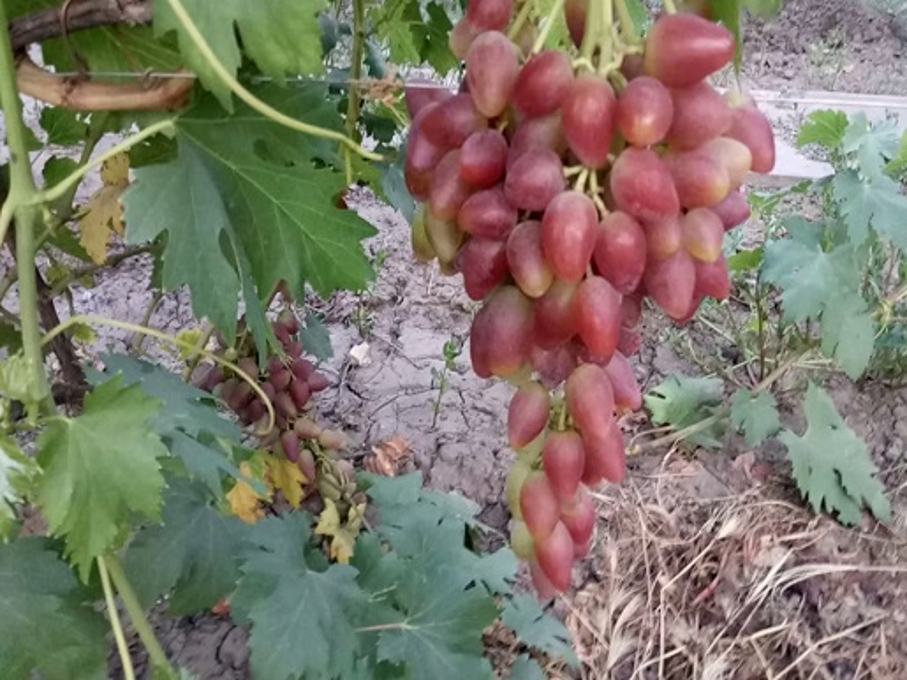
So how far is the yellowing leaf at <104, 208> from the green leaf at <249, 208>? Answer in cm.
About 20.3 cm
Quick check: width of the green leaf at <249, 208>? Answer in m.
About 0.108 m
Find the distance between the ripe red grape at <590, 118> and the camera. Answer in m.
About 0.459 m
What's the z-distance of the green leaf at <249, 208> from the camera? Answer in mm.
About 617 mm
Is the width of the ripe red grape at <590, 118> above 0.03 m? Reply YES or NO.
NO
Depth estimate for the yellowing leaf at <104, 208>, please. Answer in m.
About 0.785 m
